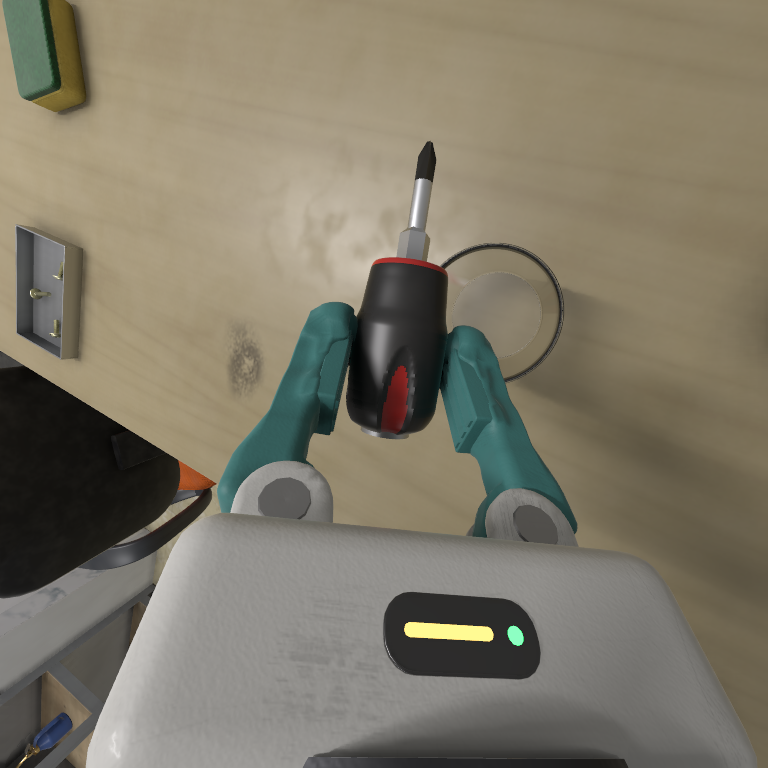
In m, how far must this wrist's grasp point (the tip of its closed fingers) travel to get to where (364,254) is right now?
0.216

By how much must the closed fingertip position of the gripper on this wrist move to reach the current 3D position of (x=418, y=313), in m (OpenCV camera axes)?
(0.006, -0.007, -0.018)

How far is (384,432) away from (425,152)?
0.092 metres

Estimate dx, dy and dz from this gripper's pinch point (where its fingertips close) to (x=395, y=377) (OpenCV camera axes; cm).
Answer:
(-0.1, 1.2, -1.6)

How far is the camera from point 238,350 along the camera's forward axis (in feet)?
1.251

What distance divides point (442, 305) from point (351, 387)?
1.53 inches

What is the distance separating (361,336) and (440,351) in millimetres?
25

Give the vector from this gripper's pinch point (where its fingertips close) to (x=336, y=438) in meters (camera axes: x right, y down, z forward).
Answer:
(-0.054, 0.070, 0.235)

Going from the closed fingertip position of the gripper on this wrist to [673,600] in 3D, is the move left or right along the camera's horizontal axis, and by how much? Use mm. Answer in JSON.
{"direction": "right", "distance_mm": 37}

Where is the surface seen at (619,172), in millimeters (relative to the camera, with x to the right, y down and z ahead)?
(160, -144, 237)

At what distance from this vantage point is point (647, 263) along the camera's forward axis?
0.789 ft

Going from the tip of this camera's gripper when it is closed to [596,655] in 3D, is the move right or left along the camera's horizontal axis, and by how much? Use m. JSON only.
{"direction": "right", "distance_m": 0.021}

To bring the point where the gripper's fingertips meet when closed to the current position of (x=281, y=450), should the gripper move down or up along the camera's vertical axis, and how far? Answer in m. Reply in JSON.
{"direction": "down", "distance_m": 0.028}

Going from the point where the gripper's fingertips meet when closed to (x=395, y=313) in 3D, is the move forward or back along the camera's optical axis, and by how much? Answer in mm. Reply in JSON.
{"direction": "back", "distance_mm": 19}

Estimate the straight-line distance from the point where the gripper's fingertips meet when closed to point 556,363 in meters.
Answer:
0.199

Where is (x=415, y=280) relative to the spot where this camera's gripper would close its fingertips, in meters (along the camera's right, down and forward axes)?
(0.005, -0.017, -0.018)

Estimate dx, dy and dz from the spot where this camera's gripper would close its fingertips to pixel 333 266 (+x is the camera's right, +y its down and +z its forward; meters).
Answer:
(-0.052, -0.095, 0.202)

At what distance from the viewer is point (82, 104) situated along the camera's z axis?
1.304ft

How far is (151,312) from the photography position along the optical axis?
0.419 meters

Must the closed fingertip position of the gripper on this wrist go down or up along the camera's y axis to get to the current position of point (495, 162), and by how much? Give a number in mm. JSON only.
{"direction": "up", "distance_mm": 152}
